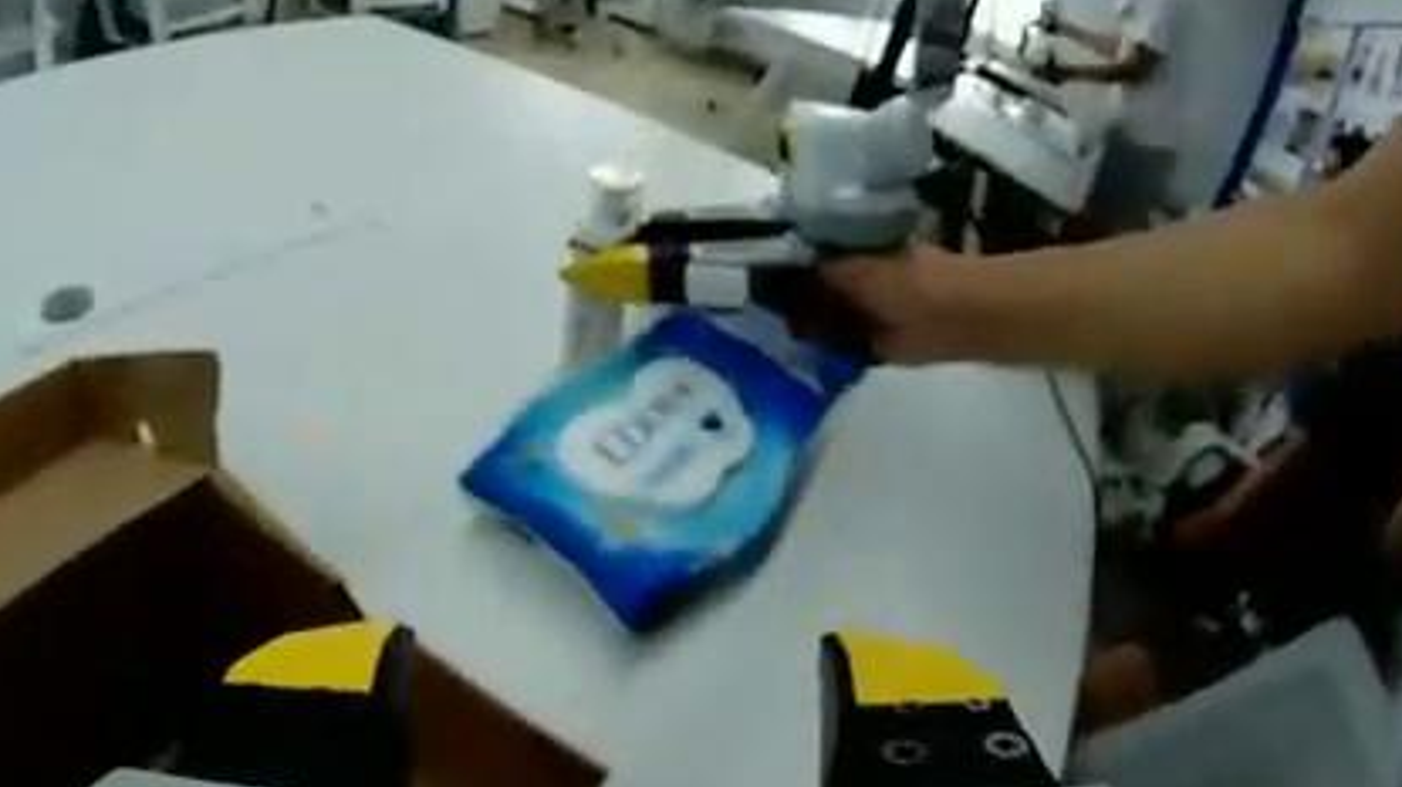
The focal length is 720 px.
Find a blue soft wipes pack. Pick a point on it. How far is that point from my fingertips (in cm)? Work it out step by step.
Where the fingertips would meet: pixel (602, 580), depth ≈ 12.4 cm
Blue soft wipes pack: pixel (653, 464), depth ≈ 32.5 cm
Ahead = object depth − fingertip depth = 32.5 − 12.4 = 20.1 cm
Right of the fingertips ≈ 2.0 cm
Down from the fingertips ≈ 2.3 cm
Total distance = √(ahead² + right² + down²) = √(20.1² + 2.0² + 2.3²) = 20.3 cm
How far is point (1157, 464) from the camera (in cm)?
88.6
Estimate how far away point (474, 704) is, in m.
0.166
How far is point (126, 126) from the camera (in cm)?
58.7
